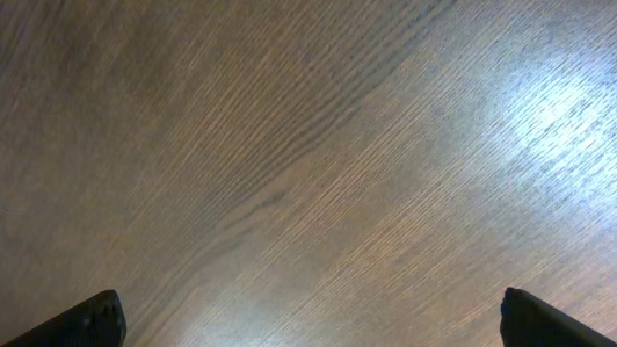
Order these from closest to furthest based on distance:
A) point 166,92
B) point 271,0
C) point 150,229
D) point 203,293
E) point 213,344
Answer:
point 271,0 → point 166,92 → point 150,229 → point 203,293 → point 213,344

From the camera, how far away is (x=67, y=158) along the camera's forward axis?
0.823 ft

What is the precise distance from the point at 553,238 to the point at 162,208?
28.3 centimetres

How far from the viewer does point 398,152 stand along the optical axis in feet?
0.813

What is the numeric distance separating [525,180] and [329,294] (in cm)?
16.4

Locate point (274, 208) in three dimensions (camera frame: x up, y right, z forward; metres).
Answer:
(-0.024, -0.024, 0.265)

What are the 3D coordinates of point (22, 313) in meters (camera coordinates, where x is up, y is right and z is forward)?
(-0.117, -0.238, 0.307)

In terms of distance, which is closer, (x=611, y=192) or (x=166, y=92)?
(x=166, y=92)

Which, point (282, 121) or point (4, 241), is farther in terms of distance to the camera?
point (4, 241)

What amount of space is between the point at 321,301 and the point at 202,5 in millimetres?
226

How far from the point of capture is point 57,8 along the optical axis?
0.700ft

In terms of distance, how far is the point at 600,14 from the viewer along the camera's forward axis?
0.700ft

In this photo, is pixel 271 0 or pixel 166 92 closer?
pixel 271 0

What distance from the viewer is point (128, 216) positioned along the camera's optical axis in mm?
269

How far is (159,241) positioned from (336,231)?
0.131 metres

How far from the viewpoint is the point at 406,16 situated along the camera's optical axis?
215mm

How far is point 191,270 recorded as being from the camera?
288 mm

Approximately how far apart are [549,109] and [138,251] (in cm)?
29.9

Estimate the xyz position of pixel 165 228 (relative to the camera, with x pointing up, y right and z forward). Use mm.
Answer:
(-40, -104, 272)

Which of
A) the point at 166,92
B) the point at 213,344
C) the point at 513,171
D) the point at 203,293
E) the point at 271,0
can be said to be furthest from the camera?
the point at 213,344

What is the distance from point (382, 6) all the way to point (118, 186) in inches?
8.16

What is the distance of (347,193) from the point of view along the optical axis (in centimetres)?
26.0

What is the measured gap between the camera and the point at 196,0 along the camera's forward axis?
0.211 m
